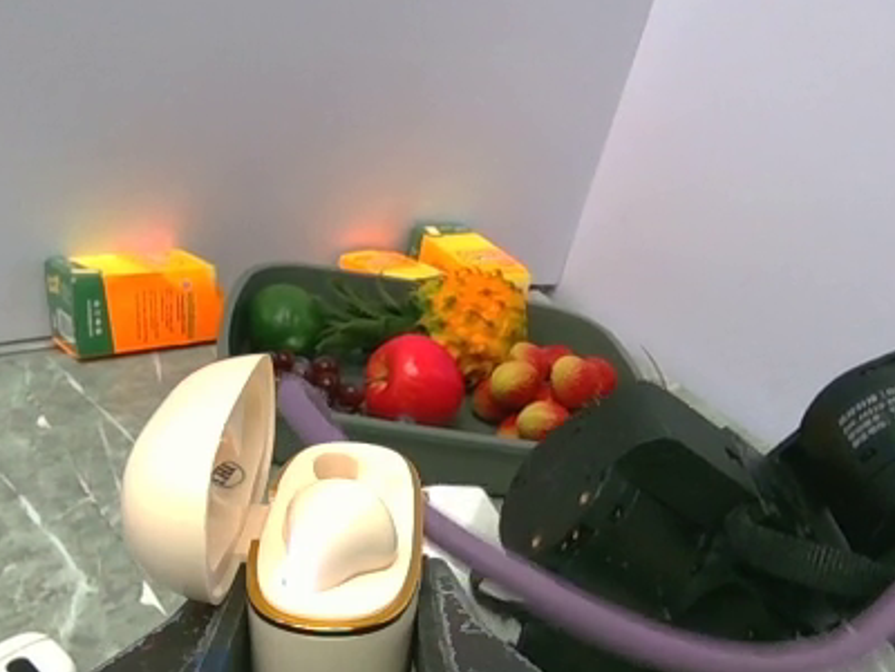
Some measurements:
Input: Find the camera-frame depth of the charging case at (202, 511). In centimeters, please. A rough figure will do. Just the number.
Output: 10
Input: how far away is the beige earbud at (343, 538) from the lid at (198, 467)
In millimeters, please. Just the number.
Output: 20
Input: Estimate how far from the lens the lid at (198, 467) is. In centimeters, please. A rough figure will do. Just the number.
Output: 10
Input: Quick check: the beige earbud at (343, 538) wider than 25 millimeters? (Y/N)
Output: N
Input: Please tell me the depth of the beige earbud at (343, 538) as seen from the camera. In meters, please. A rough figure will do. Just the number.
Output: 0.11
